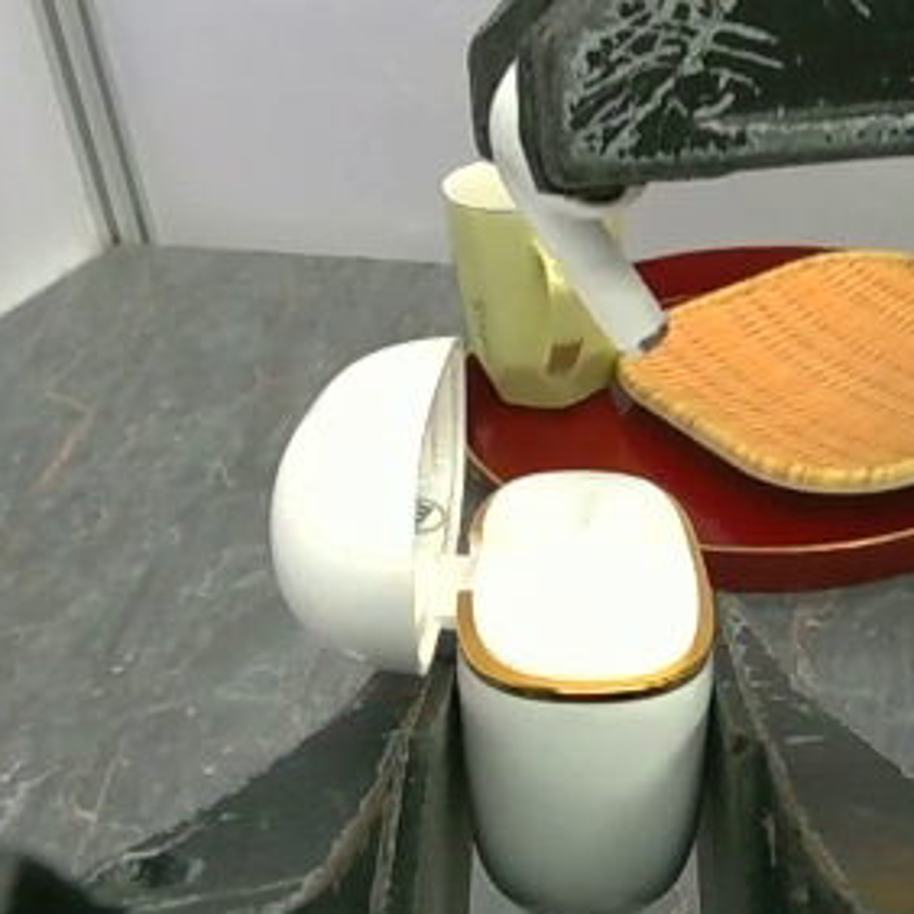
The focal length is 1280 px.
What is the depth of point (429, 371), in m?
0.132
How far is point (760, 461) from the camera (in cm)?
53.9
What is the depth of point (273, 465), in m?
0.624
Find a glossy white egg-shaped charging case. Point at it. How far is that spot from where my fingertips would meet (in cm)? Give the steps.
Where the fingertips would meet: at (594, 630), depth ≈ 14.9 cm
Glossy white egg-shaped charging case: at (578, 594), depth ≈ 11.3 cm
Ahead = object depth - fingertip depth = 11.3 - 14.9 = -3.6 cm
Right of the fingertips ≈ -0.1 cm
Down from the fingertips ≈ -0.8 cm
Total distance = √(ahead² + right² + down²) = √((-3.6)² + (-0.1)² + (-0.8)²) = 3.7 cm
